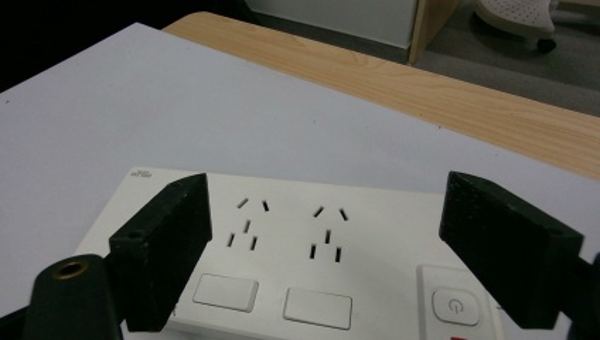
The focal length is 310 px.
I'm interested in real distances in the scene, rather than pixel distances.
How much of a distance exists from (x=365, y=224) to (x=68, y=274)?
5.08 inches

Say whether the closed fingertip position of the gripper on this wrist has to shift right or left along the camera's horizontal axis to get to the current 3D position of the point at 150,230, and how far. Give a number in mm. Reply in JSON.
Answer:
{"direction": "left", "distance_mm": 41}

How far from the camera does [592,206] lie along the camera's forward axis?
0.182 meters

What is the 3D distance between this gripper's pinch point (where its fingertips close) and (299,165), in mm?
114

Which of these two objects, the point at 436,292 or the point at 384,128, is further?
the point at 384,128

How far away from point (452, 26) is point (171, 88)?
5.300 ft

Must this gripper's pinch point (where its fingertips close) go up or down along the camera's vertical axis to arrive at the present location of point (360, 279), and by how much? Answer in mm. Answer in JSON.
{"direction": "down", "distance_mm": 45}

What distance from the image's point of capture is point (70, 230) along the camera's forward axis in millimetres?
208

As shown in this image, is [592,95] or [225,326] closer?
[225,326]

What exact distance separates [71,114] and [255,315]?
11.09 inches

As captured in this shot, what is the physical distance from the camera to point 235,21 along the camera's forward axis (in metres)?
0.433

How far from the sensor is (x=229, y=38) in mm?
401

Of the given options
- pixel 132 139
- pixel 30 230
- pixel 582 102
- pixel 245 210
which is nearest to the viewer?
pixel 245 210

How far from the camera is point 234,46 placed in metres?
0.389

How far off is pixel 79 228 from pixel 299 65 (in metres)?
0.257

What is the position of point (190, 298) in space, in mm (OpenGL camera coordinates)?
(-52, -61, -146)

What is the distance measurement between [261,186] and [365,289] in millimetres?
82

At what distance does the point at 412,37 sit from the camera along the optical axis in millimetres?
1255

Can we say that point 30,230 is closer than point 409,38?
Yes

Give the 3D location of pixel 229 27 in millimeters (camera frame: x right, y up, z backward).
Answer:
(-96, 196, -424)

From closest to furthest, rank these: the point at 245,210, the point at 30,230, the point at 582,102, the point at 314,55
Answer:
the point at 245,210, the point at 30,230, the point at 314,55, the point at 582,102

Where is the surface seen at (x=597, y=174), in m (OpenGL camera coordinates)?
(0.213, -0.004, -0.219)

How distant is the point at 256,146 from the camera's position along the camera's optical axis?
0.242 m

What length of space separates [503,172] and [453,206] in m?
0.141

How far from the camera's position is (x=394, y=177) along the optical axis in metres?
0.209

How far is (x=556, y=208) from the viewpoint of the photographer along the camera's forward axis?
183 mm

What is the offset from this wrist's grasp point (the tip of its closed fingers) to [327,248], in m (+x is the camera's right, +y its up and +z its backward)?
(0.005, -0.033, -0.042)
